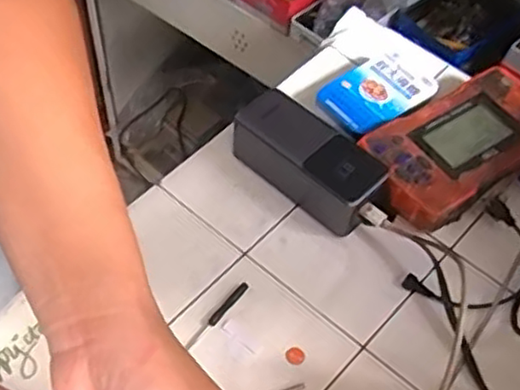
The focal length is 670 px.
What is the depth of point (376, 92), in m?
0.607
